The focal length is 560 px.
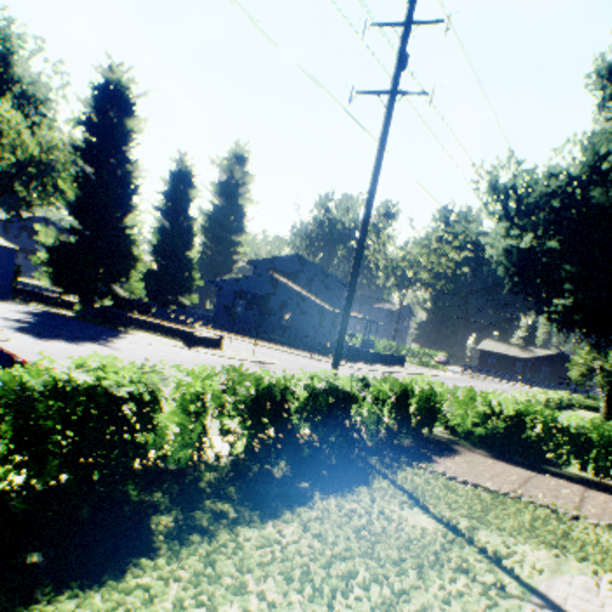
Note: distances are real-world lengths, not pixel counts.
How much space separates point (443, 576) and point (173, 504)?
12.6ft

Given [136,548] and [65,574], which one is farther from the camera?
[136,548]

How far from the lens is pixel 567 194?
1117 inches

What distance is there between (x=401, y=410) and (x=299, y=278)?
52.8m

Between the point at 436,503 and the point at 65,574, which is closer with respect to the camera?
the point at 65,574

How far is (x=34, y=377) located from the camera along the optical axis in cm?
612

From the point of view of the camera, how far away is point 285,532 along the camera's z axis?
7.37 meters

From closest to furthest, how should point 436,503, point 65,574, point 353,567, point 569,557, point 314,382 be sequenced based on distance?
point 65,574, point 353,567, point 569,557, point 436,503, point 314,382

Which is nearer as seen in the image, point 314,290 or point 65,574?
point 65,574

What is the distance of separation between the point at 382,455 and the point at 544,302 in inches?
900

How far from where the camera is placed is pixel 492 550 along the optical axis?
802cm

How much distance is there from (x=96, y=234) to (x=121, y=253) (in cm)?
181

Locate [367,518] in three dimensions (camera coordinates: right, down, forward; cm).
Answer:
(99, 346, 850)

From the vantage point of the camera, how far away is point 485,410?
18.5 meters

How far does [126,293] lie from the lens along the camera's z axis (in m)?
38.2

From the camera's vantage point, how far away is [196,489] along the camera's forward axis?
8516 mm

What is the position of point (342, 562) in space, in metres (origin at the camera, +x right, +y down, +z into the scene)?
(0.47, 3.32, 6.71)

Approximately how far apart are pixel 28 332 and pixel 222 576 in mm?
21365

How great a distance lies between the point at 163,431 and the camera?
7.87m

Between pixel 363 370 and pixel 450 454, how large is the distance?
27.3 metres

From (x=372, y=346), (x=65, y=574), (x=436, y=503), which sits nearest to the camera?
(x=65, y=574)

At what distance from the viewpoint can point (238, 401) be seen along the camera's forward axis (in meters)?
9.42

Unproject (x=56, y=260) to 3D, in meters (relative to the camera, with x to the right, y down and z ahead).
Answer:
(-15.19, -2.35, 36.61)
